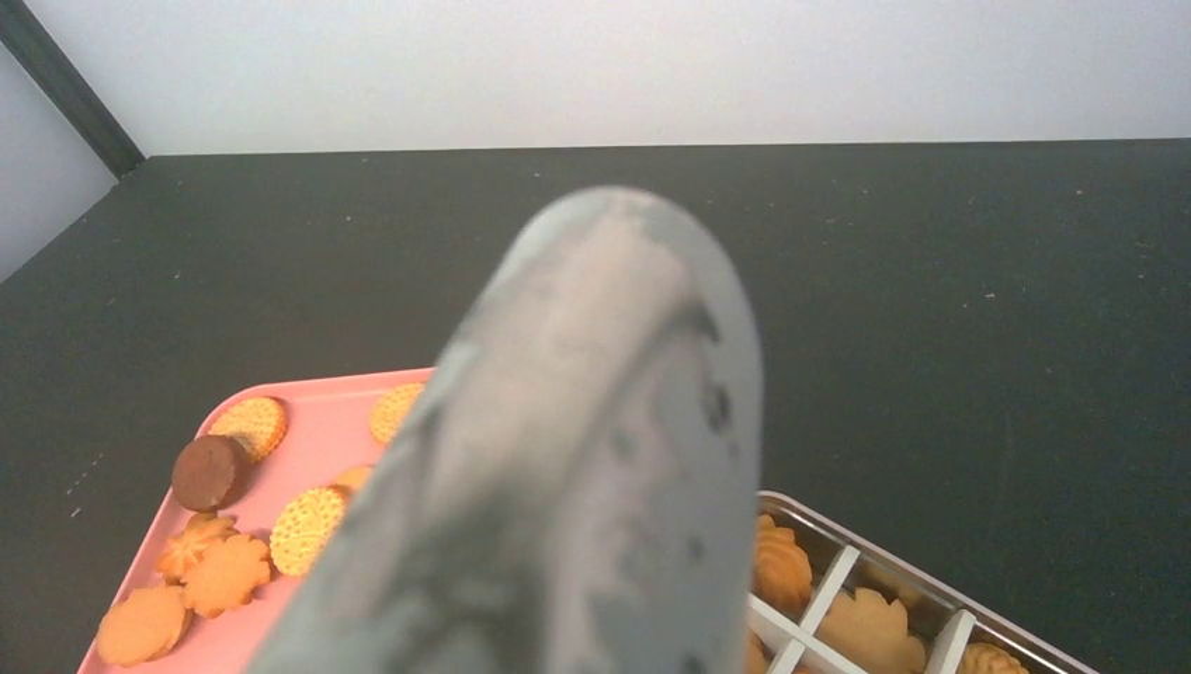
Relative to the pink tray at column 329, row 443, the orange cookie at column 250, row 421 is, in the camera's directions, 2 inches left, 0 inches up and 0 inches forward.
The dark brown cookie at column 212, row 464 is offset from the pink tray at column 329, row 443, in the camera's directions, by 2 inches left, 0 inches down and 1 inch back.
